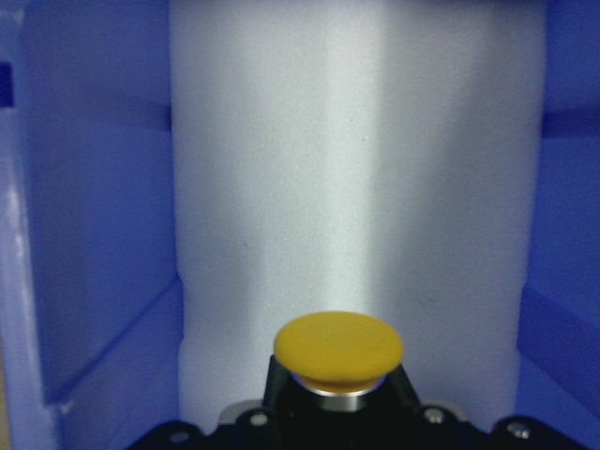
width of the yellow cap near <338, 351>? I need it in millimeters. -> Roughly 41 millimeters
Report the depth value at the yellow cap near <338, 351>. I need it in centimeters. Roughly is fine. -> Roughly 14 centimeters
